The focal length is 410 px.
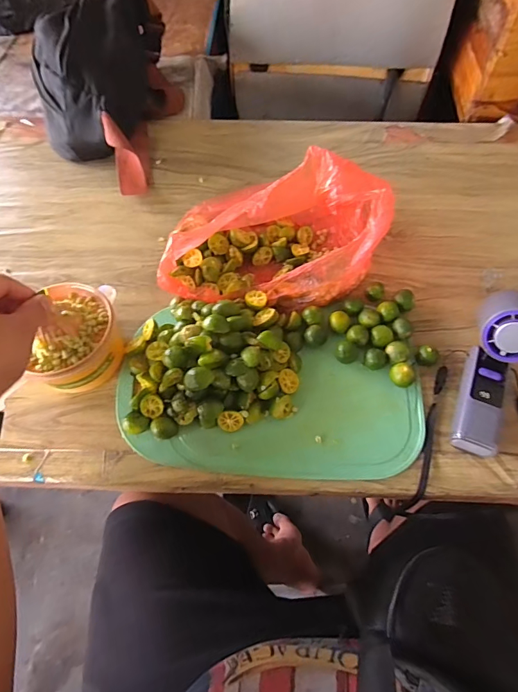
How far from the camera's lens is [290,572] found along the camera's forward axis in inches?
31.71

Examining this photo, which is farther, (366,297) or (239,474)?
(366,297)

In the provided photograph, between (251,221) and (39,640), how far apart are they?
43.23 inches

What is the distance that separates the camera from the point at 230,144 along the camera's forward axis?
66.0cm

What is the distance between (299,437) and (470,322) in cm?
25.3

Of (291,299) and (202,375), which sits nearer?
(202,375)

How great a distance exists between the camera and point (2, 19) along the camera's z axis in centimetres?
81.4

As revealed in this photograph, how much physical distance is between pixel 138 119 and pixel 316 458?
0.60 metres

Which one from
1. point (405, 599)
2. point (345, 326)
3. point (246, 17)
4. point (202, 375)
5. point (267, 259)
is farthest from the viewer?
point (246, 17)

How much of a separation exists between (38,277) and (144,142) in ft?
0.92

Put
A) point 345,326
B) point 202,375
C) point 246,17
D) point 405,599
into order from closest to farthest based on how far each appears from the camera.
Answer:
point 405,599 < point 202,375 < point 345,326 < point 246,17

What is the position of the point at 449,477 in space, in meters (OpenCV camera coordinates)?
(0.190, 0.131, 0.406)

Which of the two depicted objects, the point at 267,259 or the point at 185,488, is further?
the point at 267,259

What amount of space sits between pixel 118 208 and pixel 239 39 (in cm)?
43.8

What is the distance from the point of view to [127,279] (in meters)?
0.54

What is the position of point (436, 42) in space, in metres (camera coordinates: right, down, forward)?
(0.322, -0.550, 0.737)

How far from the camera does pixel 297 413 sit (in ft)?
1.43

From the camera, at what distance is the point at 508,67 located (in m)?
0.64

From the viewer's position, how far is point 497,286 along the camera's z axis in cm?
51.2

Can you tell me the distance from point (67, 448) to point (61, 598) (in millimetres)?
814

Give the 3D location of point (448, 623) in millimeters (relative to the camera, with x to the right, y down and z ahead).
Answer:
(165, 242, 356)

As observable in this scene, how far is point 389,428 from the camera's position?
42.8 cm

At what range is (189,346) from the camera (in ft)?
1.35
